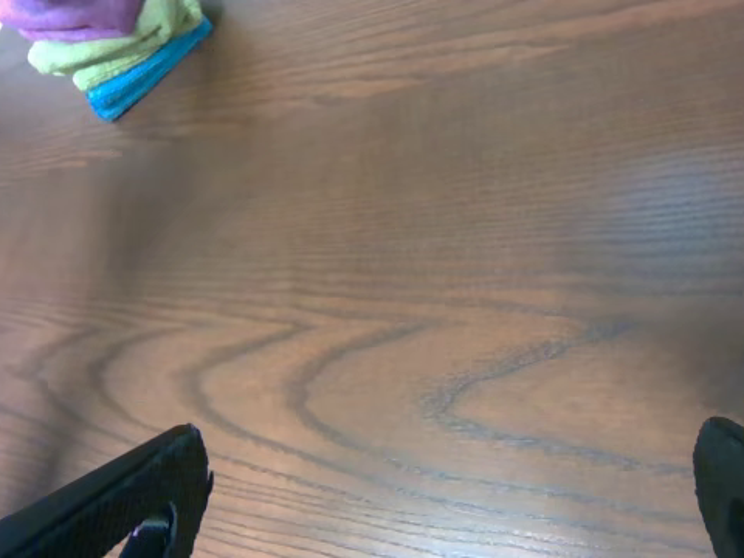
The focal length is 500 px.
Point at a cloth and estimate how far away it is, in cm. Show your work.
Position in the image: (112, 98)
Opposite edges: (94, 109), (196, 46)
Span in pixels = √((196 − 94)² + (109 − 46)²) = 120 px
Actual span ≈ 12.0 cm
Depth = focal length × actual span / span in pixels = 500 × 12.0 / 120 = 50.0 cm
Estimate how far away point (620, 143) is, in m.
0.274
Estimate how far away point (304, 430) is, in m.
0.294
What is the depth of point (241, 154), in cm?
41.8
